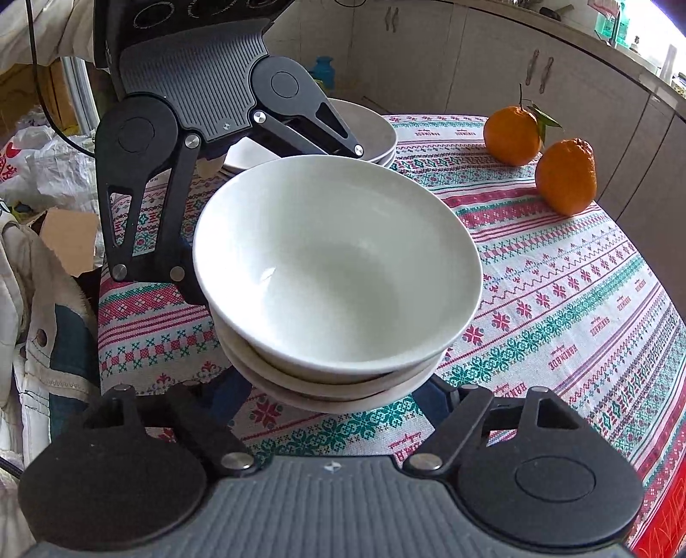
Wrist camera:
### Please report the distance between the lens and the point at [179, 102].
11.9 centimetres.

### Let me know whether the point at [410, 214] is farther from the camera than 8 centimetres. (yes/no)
Yes.

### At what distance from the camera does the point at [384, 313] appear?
13.8 centimetres.

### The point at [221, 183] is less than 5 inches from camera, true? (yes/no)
No.

